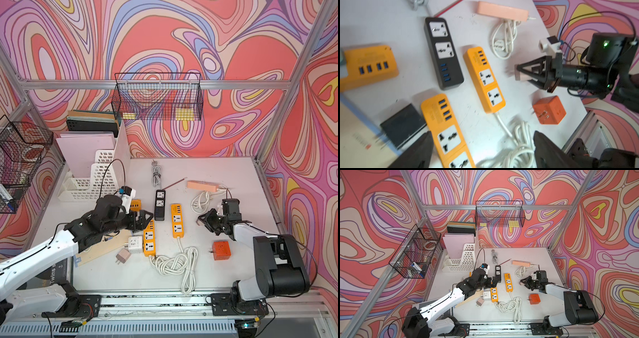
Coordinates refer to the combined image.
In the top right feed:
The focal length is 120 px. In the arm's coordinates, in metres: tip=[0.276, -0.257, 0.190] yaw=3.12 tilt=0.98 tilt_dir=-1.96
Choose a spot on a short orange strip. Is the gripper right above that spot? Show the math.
Short orange strip: pixel (447, 134)
Where the gripper would land: (442, 133)
Offset right in the picture ≈ 0.010 m
Offset up in the picture ≈ -0.001 m
Picture right, in the arm's axes = (cos(yaw), sin(yaw)) = (cos(3.12), sin(3.12)) = (-1.000, 0.022)
Picture up, in the arm's axes = (-sin(yaw), cos(yaw)) = (-0.022, -1.000)
Move = offset right × picture right + offset up × picture up = 0.010 × (-1.000, 0.022) + (-0.001) × (-0.022, -1.000) = (-0.010, 0.001) m
Target = tip + move = (0.276, -0.257) + (-0.010, 0.001) = (0.266, -0.256) m
Length of the move = √((-0.010)² + 0.001²) = 0.010 m
Lined up (within 0.02 m)? 0.010 < 0.02, so yes
